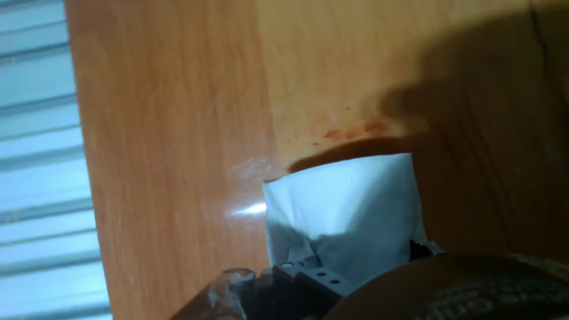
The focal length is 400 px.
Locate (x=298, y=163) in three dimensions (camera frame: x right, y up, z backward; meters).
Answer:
(0.007, 0.000, -0.334)

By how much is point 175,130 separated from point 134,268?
0.403 ft

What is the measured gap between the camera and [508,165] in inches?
12.62

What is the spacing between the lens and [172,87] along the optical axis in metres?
0.342

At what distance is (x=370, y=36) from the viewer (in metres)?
0.329

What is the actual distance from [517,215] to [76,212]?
1.202 ft

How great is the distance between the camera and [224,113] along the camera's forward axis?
33.8 cm

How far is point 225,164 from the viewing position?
0.338 metres

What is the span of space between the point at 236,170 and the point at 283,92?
0.247 feet

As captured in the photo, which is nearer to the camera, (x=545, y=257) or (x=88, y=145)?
(x=545, y=257)

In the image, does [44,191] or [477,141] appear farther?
[44,191]

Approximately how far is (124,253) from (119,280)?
23 millimetres

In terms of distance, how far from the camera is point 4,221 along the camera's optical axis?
355 millimetres

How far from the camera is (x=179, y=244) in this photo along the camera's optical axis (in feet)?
1.122

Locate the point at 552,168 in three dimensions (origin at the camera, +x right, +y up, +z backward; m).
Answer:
(0.206, -0.005, -0.318)

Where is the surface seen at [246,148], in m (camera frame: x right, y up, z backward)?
(-0.037, 0.012, -0.337)

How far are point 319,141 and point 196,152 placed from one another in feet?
0.344

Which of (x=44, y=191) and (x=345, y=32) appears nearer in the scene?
(x=345, y=32)

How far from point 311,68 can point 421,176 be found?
0.126 meters

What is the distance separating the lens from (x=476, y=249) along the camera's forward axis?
1.059 feet

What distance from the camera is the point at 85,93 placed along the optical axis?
34.8 centimetres
